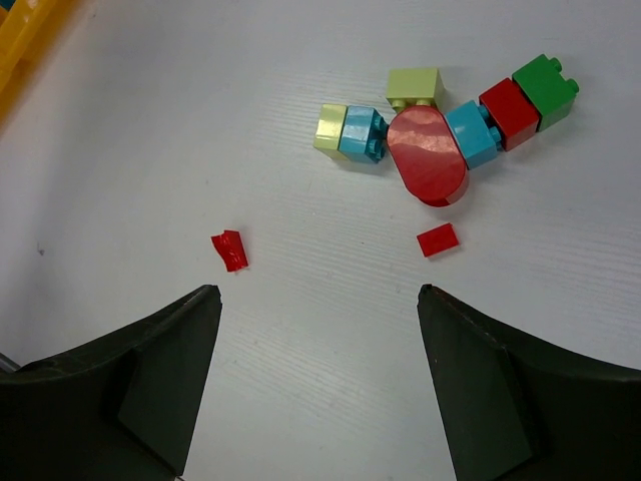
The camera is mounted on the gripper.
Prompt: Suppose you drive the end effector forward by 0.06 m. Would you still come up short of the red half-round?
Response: Yes.

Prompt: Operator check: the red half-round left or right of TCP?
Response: right

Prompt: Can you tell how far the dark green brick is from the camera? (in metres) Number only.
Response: 0.218

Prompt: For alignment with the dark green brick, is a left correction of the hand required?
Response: No.

